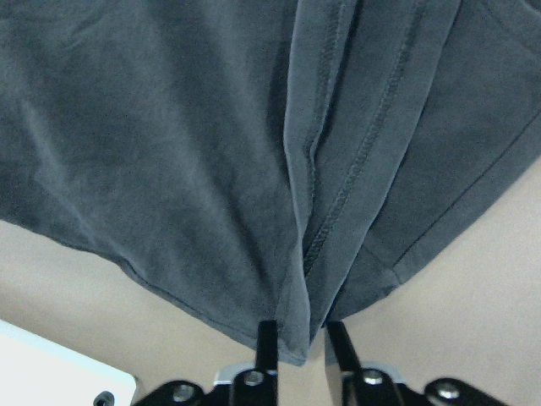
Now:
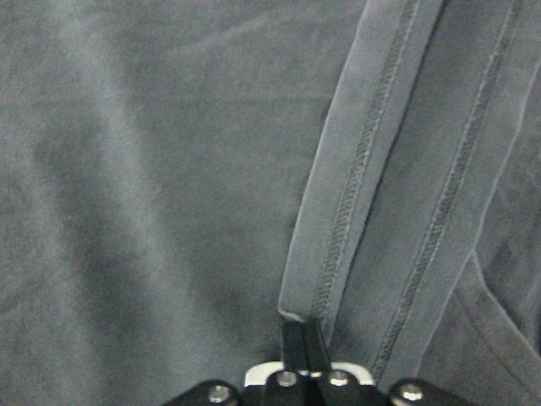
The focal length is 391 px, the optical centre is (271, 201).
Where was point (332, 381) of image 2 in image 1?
on the gripper
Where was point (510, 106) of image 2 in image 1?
out of view
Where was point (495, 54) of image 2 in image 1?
out of view
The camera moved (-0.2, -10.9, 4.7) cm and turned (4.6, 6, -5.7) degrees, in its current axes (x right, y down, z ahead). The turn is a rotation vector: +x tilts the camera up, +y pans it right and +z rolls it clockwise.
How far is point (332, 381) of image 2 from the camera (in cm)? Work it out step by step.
Same point in image 1: it moves with the camera, so can't triangulate
Depth by eye ≈ 10.4 cm
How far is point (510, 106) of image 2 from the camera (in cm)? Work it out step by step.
Same point in image 1: out of view, so can't triangulate
Depth by eye ≈ 16.9 cm
